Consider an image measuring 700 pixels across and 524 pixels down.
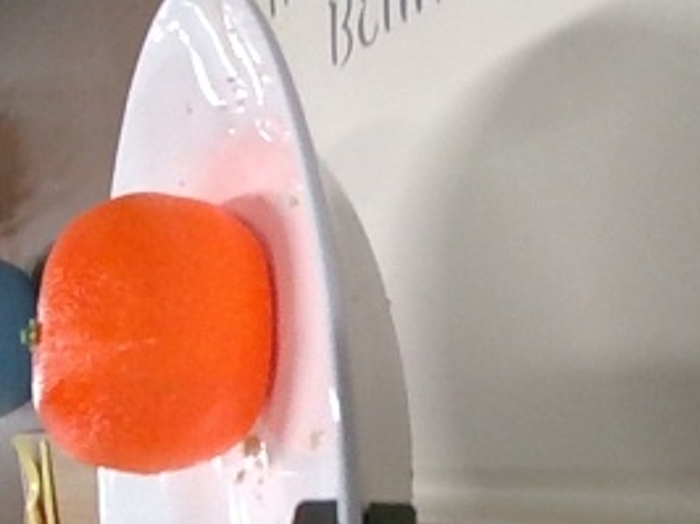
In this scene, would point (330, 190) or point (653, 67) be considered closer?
point (330, 190)

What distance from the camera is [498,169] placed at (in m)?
0.325

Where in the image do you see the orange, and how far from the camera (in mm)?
[153,333], 234 mm

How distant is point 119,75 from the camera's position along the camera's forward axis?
23.99 inches

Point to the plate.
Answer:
(290, 193)

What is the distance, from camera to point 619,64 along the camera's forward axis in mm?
276

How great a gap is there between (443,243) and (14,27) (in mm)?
546

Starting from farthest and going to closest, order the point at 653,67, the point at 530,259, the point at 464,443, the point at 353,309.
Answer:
the point at 464,443, the point at 530,259, the point at 653,67, the point at 353,309

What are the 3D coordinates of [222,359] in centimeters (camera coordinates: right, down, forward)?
(-2.9, 2.2, 23.8)

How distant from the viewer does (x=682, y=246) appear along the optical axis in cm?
26.7

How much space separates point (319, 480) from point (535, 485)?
134 mm

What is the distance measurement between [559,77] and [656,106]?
3.8 centimetres

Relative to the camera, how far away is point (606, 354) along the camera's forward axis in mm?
296

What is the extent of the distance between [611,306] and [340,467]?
0.530 feet

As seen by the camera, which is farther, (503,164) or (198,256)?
(503,164)

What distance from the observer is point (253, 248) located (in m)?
0.249

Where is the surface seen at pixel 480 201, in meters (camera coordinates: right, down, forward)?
(0.044, -0.020, 0.334)

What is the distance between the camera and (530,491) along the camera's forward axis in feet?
1.098

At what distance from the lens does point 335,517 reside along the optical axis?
0.514 ft
